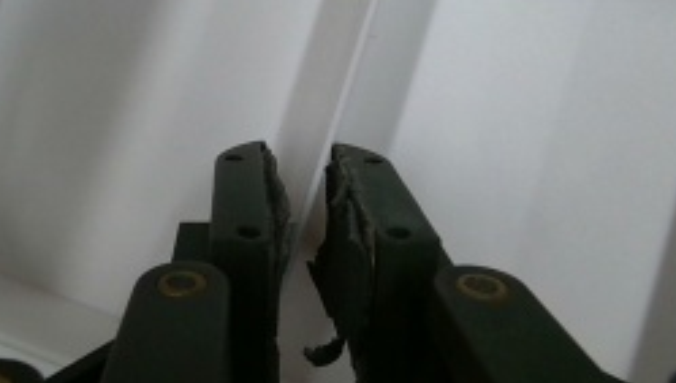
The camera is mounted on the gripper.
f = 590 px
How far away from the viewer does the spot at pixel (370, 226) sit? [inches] 3.3 in
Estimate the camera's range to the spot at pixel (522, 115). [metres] 0.190 m
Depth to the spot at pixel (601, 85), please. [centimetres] 19.2 cm
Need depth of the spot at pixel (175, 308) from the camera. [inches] 2.6 in
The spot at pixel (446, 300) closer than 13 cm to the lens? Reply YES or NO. YES
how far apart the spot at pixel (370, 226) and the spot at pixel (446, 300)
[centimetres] 1.6 cm
